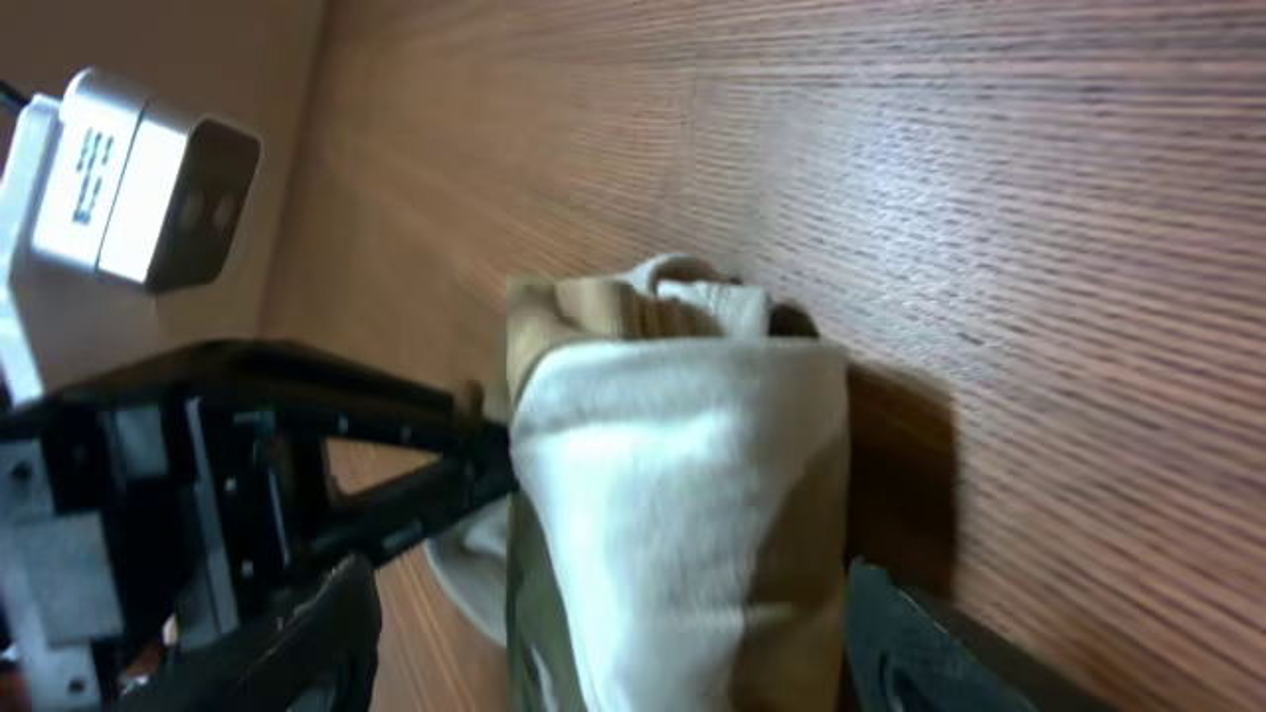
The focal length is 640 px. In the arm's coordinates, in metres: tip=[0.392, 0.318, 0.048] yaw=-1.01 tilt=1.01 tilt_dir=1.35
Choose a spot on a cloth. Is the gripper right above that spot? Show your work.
Cloth: at (679, 447)
Spot straight below the gripper: (762, 572)
Offset right in the image: about -0.009 m
Offset up in the image: about 0.022 m
Image right, in the arm's axes = (cos(yaw), sin(yaw)) = (cos(-1.01), sin(-1.01)) = (0.532, -0.847)
Image up, in the arm's axes = (-sin(yaw), cos(yaw)) = (0.847, 0.532)
Move = offset right * image right + offset up * image up = -0.009 * (0.532, -0.847) + 0.022 * (0.847, 0.532) = (0.014, 0.019) m
Goal = tip + move = (0.392, 0.318) + (0.014, 0.019) = (0.406, 0.337) m
Length of the move = sqrt(0.014^2 + 0.019^2) = 0.024 m
Lined up (within 0.02 m)? 0.024 >= 0.02, so no
